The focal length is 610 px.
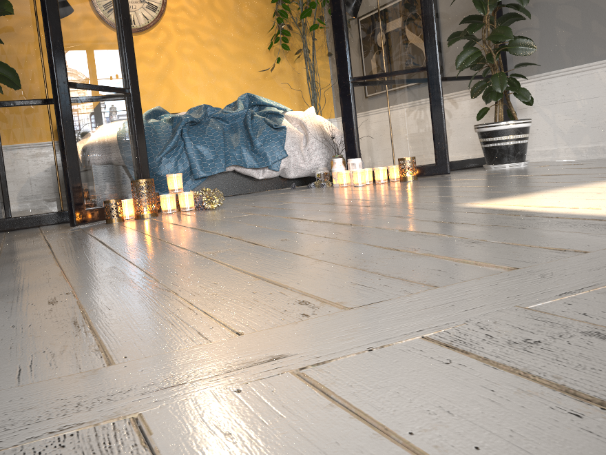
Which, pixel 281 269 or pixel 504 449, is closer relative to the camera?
pixel 504 449

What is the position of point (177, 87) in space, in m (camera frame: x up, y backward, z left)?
(1.39, -6.03, 1.26)

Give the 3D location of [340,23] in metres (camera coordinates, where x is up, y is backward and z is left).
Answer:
(1.28, -3.76, -0.24)

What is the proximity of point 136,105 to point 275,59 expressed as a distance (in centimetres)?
343

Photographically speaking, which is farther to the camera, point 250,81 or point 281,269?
point 250,81

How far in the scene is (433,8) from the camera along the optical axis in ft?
11.7

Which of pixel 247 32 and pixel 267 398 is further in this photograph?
pixel 247 32

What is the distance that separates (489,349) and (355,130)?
3297mm

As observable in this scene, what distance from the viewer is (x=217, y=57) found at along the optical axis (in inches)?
243

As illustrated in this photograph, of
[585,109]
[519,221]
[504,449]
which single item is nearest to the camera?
[504,449]

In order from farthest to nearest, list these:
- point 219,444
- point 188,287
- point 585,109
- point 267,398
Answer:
point 585,109, point 188,287, point 267,398, point 219,444

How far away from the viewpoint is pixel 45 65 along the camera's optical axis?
3100 millimetres

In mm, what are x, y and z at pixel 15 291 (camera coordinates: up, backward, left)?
(-132, -1280, 598)

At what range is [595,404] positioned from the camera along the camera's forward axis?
0.48 meters

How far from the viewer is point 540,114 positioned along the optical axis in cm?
417

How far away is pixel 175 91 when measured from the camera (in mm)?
6025

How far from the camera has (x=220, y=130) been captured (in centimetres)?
401

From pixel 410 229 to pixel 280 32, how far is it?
487 cm

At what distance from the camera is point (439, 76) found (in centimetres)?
361

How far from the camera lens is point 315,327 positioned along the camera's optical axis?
78cm

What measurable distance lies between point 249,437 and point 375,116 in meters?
3.44

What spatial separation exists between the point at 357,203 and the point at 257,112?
216 cm

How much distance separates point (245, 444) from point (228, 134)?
12.2 feet
